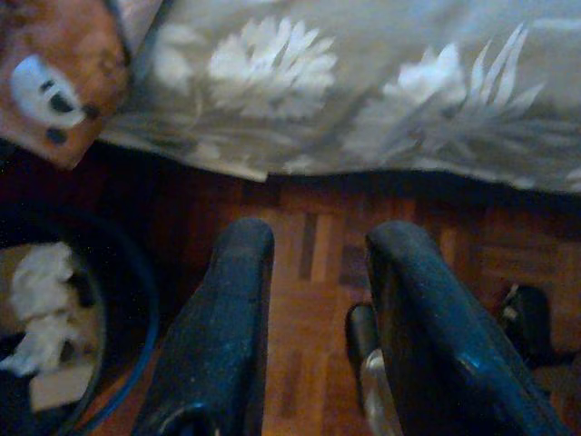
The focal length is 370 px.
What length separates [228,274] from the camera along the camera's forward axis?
70 mm

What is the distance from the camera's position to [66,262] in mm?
465

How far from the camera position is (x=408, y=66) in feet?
0.916

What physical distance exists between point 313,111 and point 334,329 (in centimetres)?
45.2

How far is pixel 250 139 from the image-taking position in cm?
39.2

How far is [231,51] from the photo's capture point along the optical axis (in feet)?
0.963

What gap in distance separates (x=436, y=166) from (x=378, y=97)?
0.410 ft

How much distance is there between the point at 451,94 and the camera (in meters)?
0.285

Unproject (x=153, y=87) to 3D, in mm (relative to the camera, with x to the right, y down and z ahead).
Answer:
(-123, -114, 324)

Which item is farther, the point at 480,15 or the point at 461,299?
the point at 480,15

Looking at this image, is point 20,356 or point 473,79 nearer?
point 473,79

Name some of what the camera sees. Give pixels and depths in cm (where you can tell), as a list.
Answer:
- wood parquet floor (309, 246): 69.0 cm
- round dark bin (137, 318)

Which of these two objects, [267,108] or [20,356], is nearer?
[267,108]

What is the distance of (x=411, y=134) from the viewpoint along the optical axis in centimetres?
33.0

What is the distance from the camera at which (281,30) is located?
0.282 meters

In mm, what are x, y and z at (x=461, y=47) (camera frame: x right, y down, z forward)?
(123, -124, 269)

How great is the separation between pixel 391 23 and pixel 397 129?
0.088 meters

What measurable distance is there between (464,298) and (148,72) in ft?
1.051
